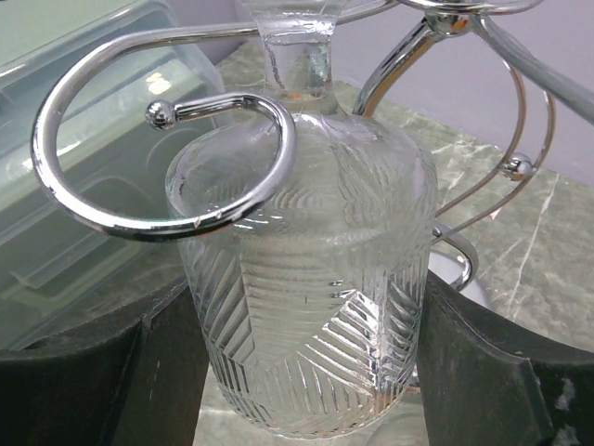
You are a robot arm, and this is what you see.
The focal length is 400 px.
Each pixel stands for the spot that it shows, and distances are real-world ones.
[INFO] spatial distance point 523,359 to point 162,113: 3.1 inches.
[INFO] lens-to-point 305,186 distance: 3.1 inches.
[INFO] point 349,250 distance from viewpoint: 3.1 inches.
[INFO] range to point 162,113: 3.3 inches.
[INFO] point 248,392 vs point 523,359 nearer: Point 523,359.
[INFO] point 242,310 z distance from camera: 3.5 inches.
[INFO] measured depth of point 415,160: 3.5 inches.
